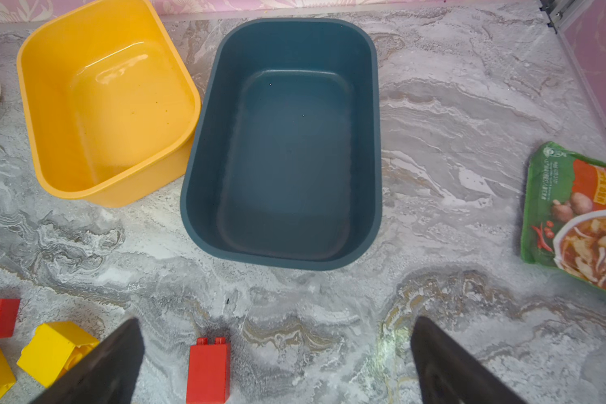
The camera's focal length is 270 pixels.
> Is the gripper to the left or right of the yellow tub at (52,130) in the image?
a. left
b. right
b
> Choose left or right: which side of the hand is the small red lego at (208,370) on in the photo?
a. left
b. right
a
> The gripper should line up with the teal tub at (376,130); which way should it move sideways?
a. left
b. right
b
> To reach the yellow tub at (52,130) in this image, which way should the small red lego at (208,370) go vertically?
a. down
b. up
b
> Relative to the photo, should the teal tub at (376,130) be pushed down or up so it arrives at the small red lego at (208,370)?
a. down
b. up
a
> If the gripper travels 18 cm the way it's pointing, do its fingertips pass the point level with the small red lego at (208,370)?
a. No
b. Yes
b
